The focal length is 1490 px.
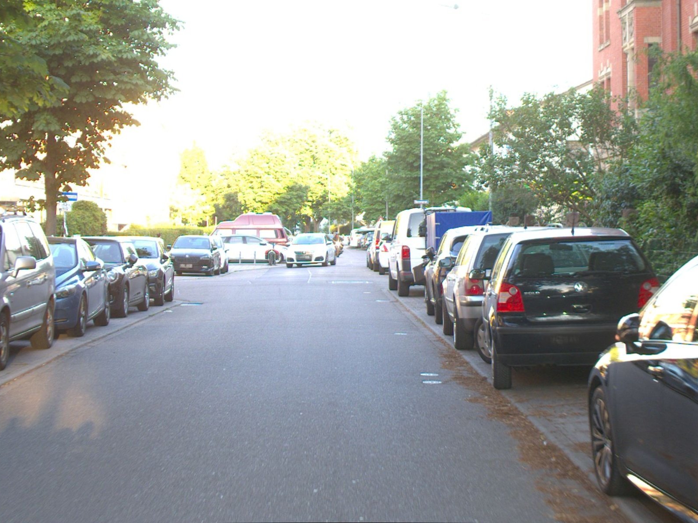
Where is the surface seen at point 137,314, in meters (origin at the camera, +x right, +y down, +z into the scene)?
(-3.74, 0.93, 26.38)

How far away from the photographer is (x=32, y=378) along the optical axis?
51.0ft

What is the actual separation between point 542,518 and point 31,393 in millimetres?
7296

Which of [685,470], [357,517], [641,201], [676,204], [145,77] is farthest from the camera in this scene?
[145,77]

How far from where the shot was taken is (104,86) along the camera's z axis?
2976 cm

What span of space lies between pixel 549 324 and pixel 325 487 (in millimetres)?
5000

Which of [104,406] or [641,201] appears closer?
[104,406]

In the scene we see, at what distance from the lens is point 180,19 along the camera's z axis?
31.6 m

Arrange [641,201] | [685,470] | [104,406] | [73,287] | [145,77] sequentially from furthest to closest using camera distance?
[145,77], [641,201], [73,287], [104,406], [685,470]

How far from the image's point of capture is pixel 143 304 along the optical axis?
27215mm

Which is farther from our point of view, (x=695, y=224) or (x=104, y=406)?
(x=695, y=224)

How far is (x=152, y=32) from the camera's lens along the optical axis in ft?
99.2

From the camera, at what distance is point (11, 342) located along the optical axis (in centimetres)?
1581

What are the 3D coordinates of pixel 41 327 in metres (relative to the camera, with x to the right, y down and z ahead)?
(-3.61, 0.77, 17.55)

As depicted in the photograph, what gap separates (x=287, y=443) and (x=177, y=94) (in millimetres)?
23331

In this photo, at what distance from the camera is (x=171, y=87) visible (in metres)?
32.6

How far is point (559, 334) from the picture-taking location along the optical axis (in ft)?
43.6

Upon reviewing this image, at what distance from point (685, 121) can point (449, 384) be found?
273 inches

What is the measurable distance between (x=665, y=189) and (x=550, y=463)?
14.5 m

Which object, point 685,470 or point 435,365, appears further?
point 435,365

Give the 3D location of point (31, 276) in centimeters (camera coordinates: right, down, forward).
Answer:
(-357, 17, 1679)

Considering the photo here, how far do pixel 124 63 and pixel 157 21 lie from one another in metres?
1.69

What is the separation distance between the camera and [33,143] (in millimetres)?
30299
